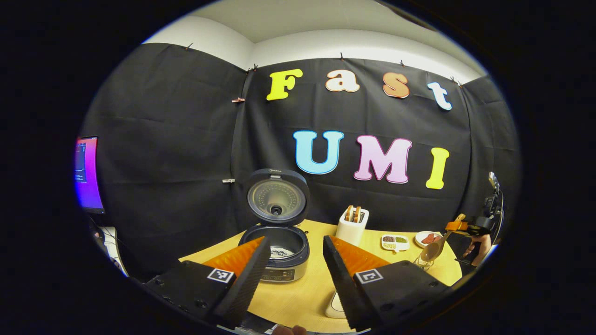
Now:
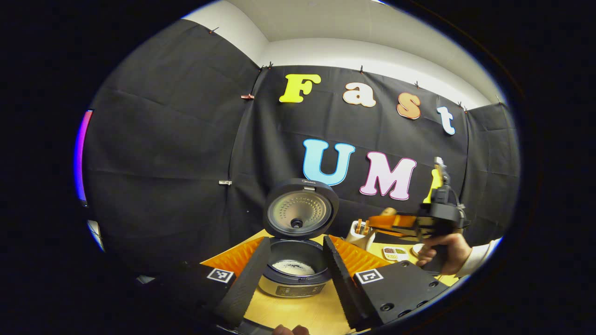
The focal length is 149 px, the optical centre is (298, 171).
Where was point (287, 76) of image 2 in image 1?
[271, 75]
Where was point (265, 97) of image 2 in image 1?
[254, 97]
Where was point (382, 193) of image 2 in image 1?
[378, 177]
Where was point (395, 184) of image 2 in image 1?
[391, 167]
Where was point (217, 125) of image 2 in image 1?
[213, 130]
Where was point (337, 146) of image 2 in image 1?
[325, 134]
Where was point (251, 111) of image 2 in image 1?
[243, 113]
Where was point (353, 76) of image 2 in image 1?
[333, 64]
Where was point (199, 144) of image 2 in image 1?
[199, 150]
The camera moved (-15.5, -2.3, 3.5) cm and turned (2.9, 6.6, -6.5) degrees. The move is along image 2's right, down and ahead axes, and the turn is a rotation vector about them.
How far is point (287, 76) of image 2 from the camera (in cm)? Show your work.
Match in image 1: (271, 75)
Lens distortion: too large to triangulate
Estimated depth ≈ 100.6 cm
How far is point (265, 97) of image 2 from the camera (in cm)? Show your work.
Match in image 1: (254, 97)
Lens distortion: too large to triangulate
Estimated depth ≈ 103.2 cm
